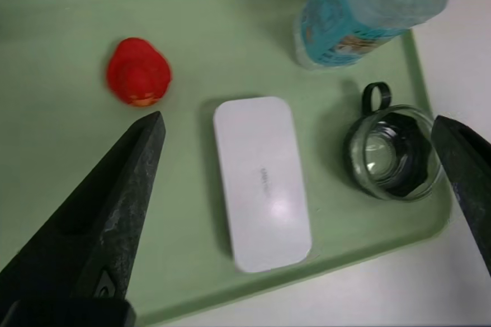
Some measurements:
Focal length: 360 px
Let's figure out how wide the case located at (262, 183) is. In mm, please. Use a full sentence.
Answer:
The span of the case located at (262, 183) from edge to edge is 61 millimeters.
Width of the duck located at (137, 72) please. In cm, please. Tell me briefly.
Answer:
The duck located at (137, 72) is roughly 4.8 centimeters across.
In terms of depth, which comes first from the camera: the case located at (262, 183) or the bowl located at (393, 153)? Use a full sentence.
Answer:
Of the case located at (262, 183) and the bowl located at (393, 153), the camera is closer to the case.
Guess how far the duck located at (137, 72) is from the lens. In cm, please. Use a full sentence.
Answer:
The duck located at (137, 72) appears at a camera distance of 24.4 centimeters.
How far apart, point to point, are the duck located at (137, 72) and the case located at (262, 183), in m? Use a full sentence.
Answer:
The duck located at (137, 72) and the case located at (262, 183) are 0.117 meters apart.
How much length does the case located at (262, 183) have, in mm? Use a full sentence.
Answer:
The real-world length of the case located at (262, 183) comes to approximately 129 millimeters.
